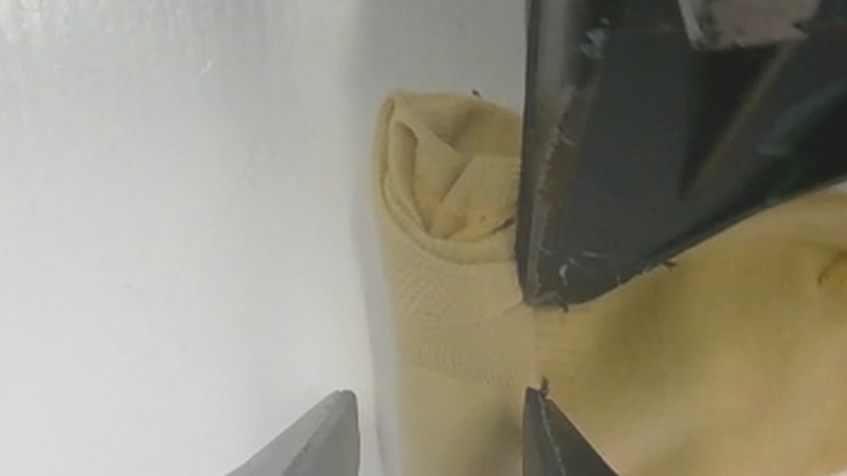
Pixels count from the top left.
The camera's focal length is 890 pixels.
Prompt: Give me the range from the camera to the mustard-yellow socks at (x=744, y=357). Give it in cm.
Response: 17.1 cm

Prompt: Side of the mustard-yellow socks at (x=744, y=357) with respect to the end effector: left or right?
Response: right

